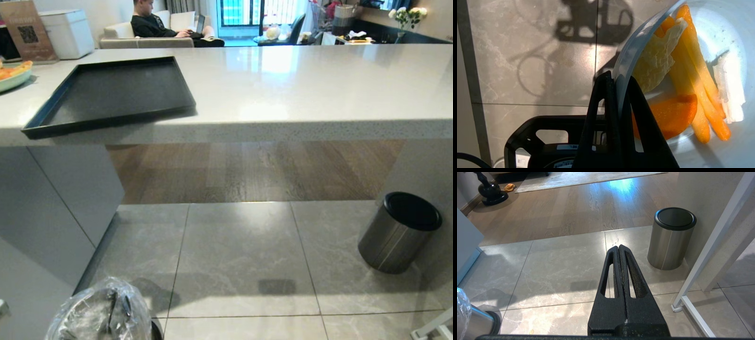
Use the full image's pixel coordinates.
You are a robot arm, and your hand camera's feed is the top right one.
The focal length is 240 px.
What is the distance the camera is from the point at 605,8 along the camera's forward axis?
0.677 meters

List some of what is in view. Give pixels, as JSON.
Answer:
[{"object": "scraps", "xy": [689, 81]}]

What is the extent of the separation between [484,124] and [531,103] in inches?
7.14

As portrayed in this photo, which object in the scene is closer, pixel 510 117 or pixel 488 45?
pixel 488 45

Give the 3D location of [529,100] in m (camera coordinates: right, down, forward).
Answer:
(-0.251, 0.054, 0.761)

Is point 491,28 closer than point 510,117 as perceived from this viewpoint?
Yes

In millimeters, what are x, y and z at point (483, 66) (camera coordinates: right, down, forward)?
(-380, -54, 711)

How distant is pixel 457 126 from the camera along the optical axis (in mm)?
578

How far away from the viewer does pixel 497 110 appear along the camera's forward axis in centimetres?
76.6

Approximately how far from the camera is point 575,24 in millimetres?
686

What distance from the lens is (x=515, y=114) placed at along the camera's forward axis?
77.7 cm

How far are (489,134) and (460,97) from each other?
0.806 ft

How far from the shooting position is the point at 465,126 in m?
0.619

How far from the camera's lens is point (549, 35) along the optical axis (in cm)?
69.2

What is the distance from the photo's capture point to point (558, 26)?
68.4cm

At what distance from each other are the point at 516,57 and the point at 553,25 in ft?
0.494

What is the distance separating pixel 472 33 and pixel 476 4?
0.084 meters
